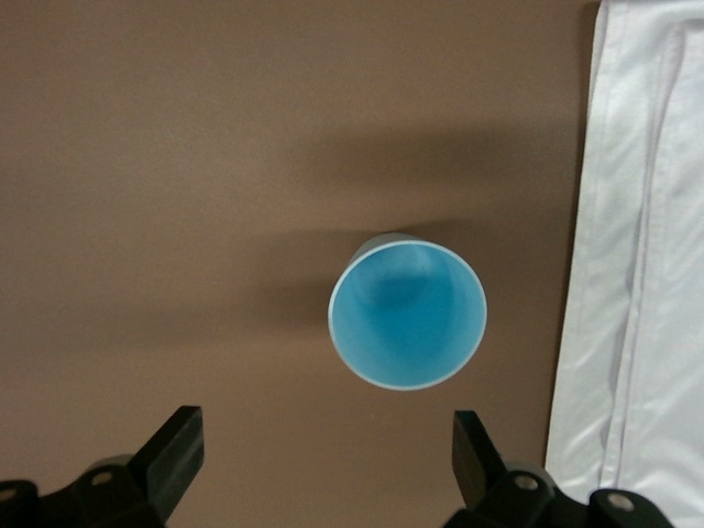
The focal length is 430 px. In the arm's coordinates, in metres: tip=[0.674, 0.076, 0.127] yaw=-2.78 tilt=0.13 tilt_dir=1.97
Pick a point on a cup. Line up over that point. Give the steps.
Cup: at (407, 310)
Where the gripper would land: (339, 318)
Error right in the picture ≈ 0.046 m
Error up in the picture ≈ 0.006 m
Picture right, in the arm's axes = (cos(yaw), sin(yaw)) = (cos(-2.78), sin(-2.78)) = (-0.935, -0.354)
Picture up, in the arm's axes = (-sin(yaw), cos(yaw)) = (0.354, -0.935)
Move = error right × picture right + error up × picture up = 0.046 × (-0.935, -0.354) + 0.006 × (0.354, -0.935) = (-0.041, -0.022) m
Goal = tip + move = (0.674, 0.076) + (-0.041, -0.022) = (0.633, 0.054) m
Distance to move = √((-0.041)² + (-0.022)²) = 0.047 m
Already lined up (within 0.02 m)? 0.047 ≥ 0.02, so no
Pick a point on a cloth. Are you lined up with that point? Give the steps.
Cloth: at (627, 420)
Where the gripper would land: (339, 318)
Error right in the picture ≈ 0.210 m
Error up in the picture ≈ -0.084 m
Picture right, in the arm's axes = (cos(yaw), sin(yaw)) = (cos(-2.78), sin(-2.78)) = (-0.935, -0.354)
Picture up, in the arm's axes = (-sin(yaw), cos(yaw)) = (0.354, -0.935)
Move = error right × picture right + error up × picture up = 0.210 × (-0.935, -0.354) + (-0.084) × (0.354, -0.935) = (-0.226, 0.004) m
Goal = tip + move = (0.674, 0.076) + (-0.226, 0.004) = (0.448, 0.080) m
Distance to move = √((-0.226)² + 0.004²) = 0.226 m
Lined up (within 0.02 m)? 0.226 ≥ 0.02, so no
